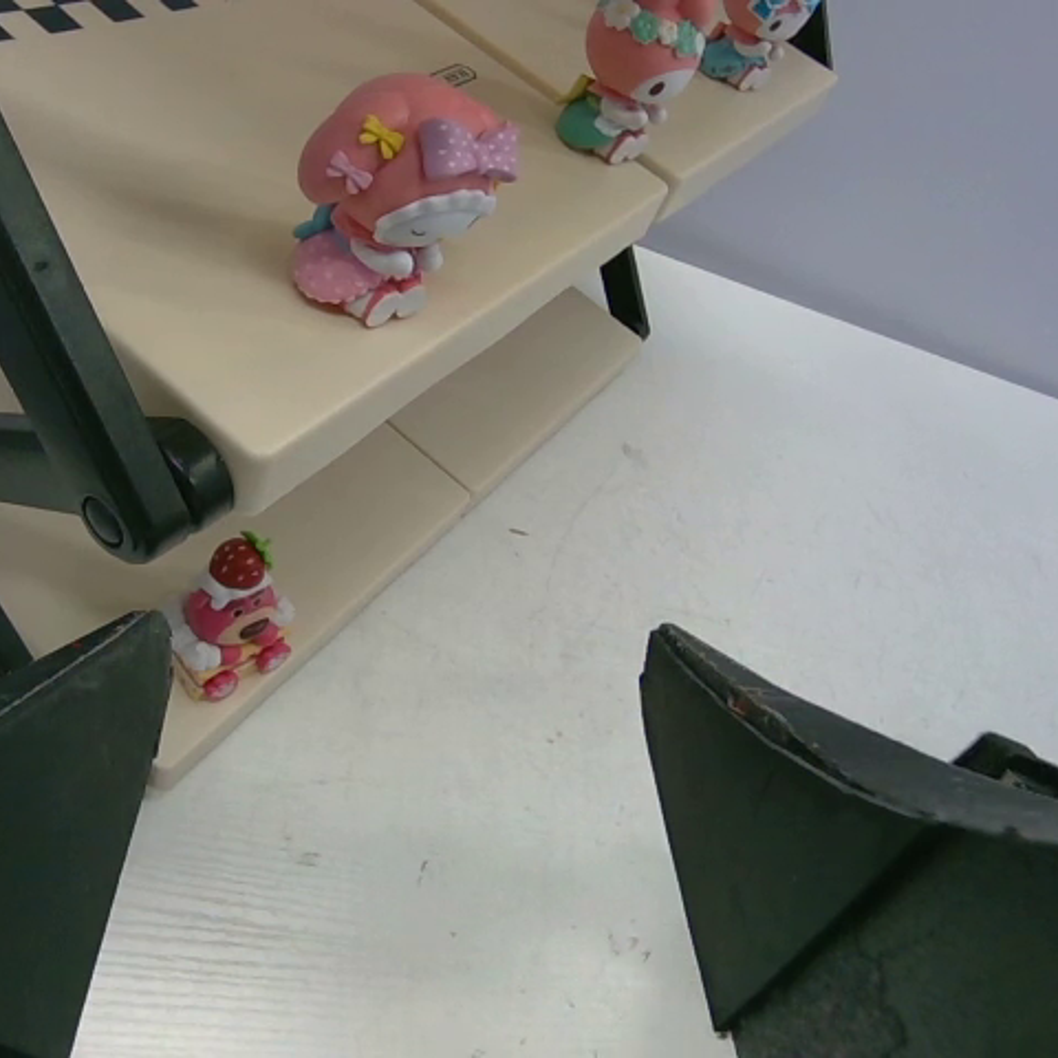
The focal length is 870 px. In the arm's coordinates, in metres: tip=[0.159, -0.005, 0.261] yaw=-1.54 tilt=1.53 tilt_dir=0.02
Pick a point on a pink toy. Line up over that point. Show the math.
Pink toy: at (408, 159)
Where the gripper would land: (200, 939)
Error right in the picture: about -0.012 m (measured in the arm's xy plane; from this camera angle, the point appears right of the landing spot)
Error up in the picture: about 0.102 m
Picture right, in the arm's axes = (cos(yaw), sin(yaw)) = (cos(-1.54), sin(-1.54)) = (0.031, -1.000)
Picture up, in the arm's axes = (-sin(yaw), cos(yaw)) = (1.000, 0.031)
Move = error right * picture right + error up * picture up = -0.012 * (0.031, -1.000) + 0.102 * (1.000, 0.031) = (0.102, 0.015) m
New position = tip + move = (0.159, -0.005) + (0.102, 0.015) = (0.261, 0.010) m
Distance to move = sqrt(0.102^2 + 0.015^2) = 0.103 m
Lined up before the move (within 0.02 m)? 0.103 >= 0.02, so no
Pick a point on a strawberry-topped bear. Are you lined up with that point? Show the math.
Strawberry-topped bear: at (232, 618)
Where the gripper would land: (200, 939)
Error right in the picture: about -0.016 m (measured in the arm's xy plane; from this camera angle, the point appears right of the landing spot)
Error up in the picture: about 0.104 m
Picture right, in the arm's axes = (cos(yaw), sin(yaw)) = (cos(-1.54), sin(-1.54)) = (0.031, -1.000)
Picture up, in the arm's axes = (-sin(yaw), cos(yaw)) = (1.000, 0.031)
Move = error right * picture right + error up * picture up = -0.016 * (0.031, -1.000) + 0.104 * (1.000, 0.031) = (0.104, 0.019) m
New position = tip + move = (0.159, -0.005) + (0.104, 0.019) = (0.263, 0.014) m
Distance to move = sqrt(0.104^2 + 0.019^2) = 0.106 m
Lined up (within 0.02 m)? 0.106 >= 0.02, so no
